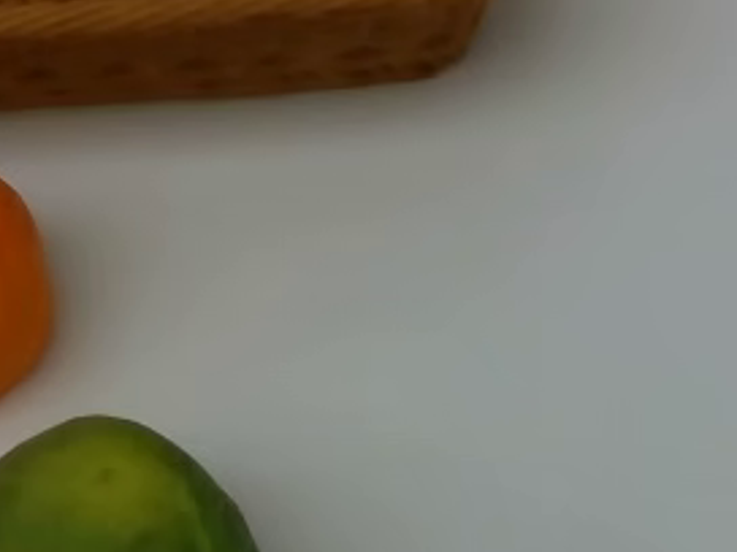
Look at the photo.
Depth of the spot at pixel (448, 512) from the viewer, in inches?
16.9 in.
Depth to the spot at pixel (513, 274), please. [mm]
478 mm.
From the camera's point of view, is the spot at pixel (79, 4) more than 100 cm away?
No.
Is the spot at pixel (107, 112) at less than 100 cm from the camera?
Yes.
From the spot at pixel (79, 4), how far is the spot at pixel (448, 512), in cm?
17.6 cm.
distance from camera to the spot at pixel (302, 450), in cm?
44.6 cm.
